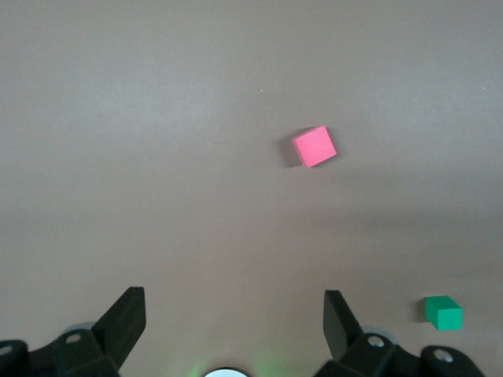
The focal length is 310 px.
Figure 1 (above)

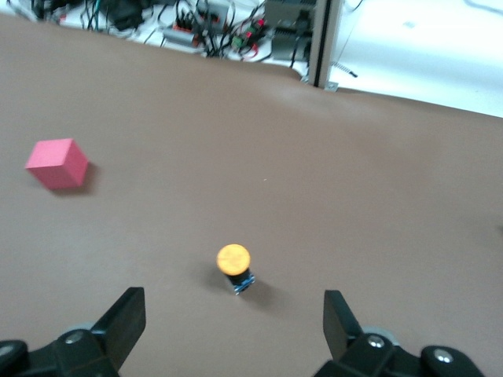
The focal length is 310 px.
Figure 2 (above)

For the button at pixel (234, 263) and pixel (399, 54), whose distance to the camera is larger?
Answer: pixel (399, 54)
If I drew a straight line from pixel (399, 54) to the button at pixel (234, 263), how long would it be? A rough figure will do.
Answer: 26 inches
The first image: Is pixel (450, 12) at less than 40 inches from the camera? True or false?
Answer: true
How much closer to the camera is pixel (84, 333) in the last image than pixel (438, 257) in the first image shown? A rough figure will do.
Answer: 22 inches
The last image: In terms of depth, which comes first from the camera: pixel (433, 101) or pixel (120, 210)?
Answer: pixel (120, 210)
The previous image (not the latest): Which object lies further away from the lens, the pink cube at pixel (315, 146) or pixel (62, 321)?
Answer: pixel (62, 321)
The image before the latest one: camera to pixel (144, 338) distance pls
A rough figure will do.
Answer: 28 inches
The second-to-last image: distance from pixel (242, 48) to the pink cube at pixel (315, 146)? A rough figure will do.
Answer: 9 inches
